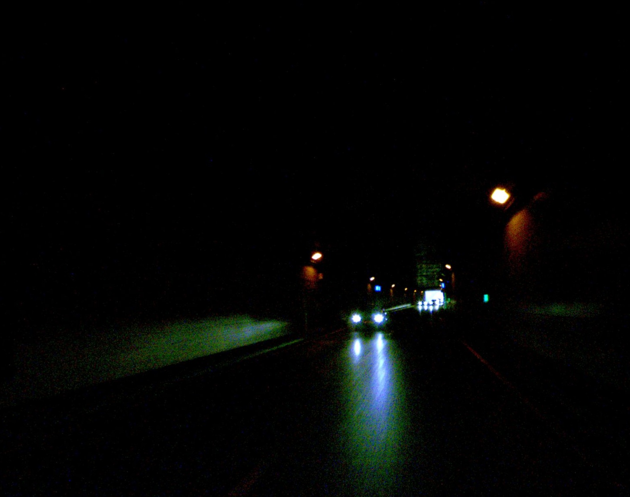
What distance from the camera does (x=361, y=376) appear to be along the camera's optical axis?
28.8 ft

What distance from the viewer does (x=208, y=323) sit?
12413 mm

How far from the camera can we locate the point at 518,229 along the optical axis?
31.6 feet

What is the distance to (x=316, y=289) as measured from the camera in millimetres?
23730

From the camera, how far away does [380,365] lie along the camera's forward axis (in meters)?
10.1

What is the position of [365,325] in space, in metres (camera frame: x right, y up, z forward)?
(2.71, -4.13, 21.65)

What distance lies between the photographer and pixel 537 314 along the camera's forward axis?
804cm

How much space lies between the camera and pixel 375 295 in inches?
1888

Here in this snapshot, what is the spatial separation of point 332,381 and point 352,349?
5.84 metres

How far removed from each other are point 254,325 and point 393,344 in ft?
17.0

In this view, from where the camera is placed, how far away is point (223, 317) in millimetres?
13232

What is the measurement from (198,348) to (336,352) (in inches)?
164

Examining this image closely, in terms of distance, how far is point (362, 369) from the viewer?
984cm

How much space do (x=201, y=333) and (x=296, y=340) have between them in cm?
565

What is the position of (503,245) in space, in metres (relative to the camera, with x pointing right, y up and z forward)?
(5.73, 0.18, 11.40)

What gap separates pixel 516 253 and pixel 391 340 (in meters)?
7.84

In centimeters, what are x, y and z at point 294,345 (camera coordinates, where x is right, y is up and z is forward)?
(-82, -386, 1619)
